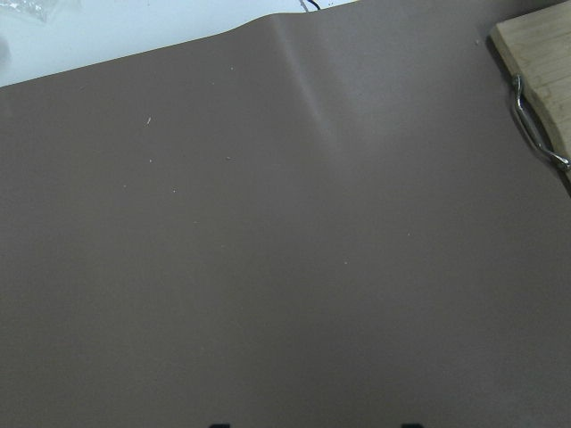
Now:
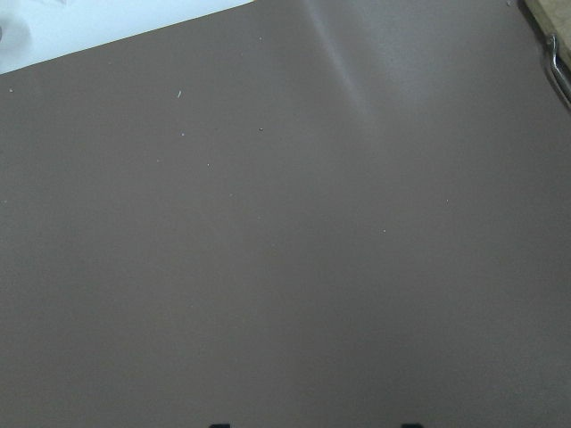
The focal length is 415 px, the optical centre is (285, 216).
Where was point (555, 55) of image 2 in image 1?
[520, 96]
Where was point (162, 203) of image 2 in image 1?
[126, 229]
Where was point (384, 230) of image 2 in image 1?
[345, 262]
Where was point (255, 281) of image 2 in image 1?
[214, 309]
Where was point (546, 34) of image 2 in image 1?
[512, 74]
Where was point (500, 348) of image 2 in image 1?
[452, 383]
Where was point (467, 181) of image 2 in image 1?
[428, 216]
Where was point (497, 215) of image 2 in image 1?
[456, 251]
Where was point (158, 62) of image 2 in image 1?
[130, 88]
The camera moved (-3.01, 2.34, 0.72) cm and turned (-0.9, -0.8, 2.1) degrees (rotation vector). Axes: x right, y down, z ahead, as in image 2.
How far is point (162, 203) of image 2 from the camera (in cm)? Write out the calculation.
In image 1: (126, 229)
Lens distortion: small
Corrected for the turn = (126, 229) rotated by (0.9, 0.8, -2.1) degrees = (133, 228)
Shift in x = 133 - 162 = -29 px
Pixels from centre = 133 - 285 = -152 px
Depth = (focal length × move right - pixels from centre × move ahead) / shift = (415 × (-3.01) - (-152) × 0.72) / (-29) = (-1249.15 - (-109.44)) / (-29) = -1139.71 / (-29) = 39.3 cm
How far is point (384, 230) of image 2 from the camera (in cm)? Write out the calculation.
In image 1: (345, 262)
Lens distortion: small
Corrected for the turn = (345, 262) rotated by (0.9, 0.8, -2.1) degrees = (352, 253)
Shift in x = 352 - 384 = -32 px
Pixels from centre = 352 - 285 = 67 px
Depth = (focal length × move right - pixels from centre × move ahead) / shift = (415 × (-3.01) - 67 × 0.72) / (-32) = (-1249.15 - 48.24) / (-32) = -1297.39 / (-32) = 40.5 cm
